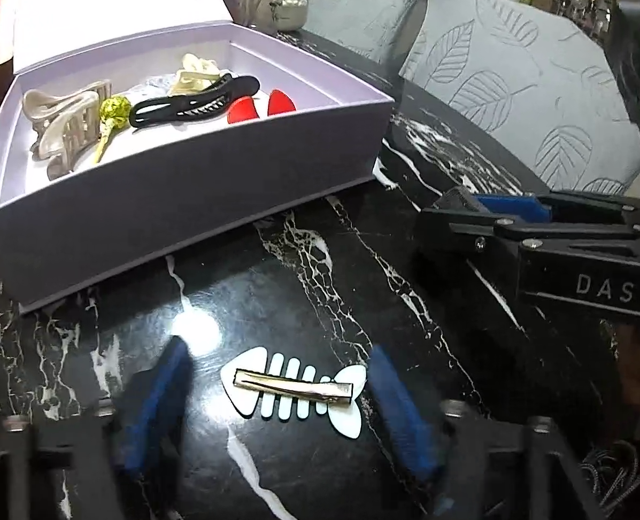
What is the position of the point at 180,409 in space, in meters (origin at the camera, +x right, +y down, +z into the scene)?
(-0.049, 0.055, 0.102)

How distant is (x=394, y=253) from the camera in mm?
175

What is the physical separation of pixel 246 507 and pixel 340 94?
0.757ft

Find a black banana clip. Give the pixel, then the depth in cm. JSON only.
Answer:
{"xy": [192, 105], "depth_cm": 21.2}

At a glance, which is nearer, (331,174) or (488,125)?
(331,174)

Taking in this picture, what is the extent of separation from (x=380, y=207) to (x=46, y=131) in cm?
21.5

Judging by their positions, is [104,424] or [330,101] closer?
[104,424]

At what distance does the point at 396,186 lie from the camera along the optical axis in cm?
21.5

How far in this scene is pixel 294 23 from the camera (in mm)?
462

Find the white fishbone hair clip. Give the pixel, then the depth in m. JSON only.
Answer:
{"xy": [298, 388], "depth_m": 0.114}

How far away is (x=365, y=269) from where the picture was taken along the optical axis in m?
0.164

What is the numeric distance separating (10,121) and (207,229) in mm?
176

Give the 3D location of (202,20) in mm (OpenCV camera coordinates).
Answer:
(-107, -238, 245)

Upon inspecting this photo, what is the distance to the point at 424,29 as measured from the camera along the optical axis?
42.9 cm

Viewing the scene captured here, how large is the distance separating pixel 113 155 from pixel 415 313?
0.209 metres

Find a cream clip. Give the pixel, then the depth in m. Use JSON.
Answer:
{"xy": [198, 75], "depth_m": 0.215}

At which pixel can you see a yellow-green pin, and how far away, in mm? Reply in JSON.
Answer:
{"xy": [113, 118], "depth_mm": 187}

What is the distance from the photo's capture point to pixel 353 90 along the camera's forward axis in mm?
191

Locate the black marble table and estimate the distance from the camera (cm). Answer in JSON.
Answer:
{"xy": [279, 509], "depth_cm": 8.9}

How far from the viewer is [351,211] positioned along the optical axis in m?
0.189

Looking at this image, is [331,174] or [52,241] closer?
[52,241]

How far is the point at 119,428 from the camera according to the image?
0.064m
